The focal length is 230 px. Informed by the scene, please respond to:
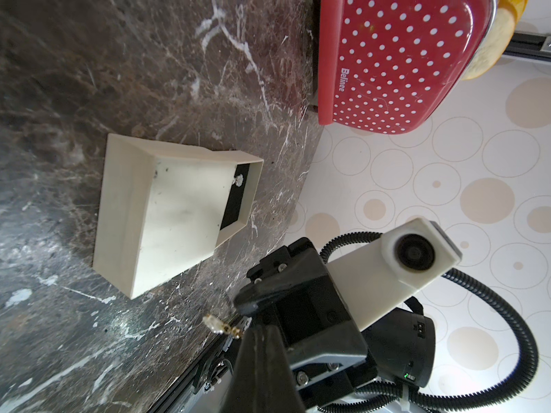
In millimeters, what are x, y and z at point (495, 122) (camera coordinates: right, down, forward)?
(530, -191, 601)

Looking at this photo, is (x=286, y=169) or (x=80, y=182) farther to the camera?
(x=286, y=169)

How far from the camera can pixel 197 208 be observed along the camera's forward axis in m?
0.15

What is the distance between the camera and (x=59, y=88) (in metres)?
0.09

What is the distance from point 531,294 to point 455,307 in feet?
0.51

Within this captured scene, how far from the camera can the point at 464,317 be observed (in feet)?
2.10

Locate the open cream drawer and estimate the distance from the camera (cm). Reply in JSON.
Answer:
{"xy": [122, 215], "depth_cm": 11.8}

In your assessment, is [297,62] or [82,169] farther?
[297,62]

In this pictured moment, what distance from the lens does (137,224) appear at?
0.12m

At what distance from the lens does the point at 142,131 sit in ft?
0.44

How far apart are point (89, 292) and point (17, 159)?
0.09 meters

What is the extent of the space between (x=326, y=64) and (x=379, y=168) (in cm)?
40.4

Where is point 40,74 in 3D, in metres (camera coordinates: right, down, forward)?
(-0.093, -0.049, 0.084)

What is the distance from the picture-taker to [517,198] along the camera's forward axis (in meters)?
0.60

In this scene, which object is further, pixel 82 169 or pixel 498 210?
pixel 498 210

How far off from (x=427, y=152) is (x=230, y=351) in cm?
66.1

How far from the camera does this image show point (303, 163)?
571mm

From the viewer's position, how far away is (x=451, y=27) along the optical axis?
26.1cm
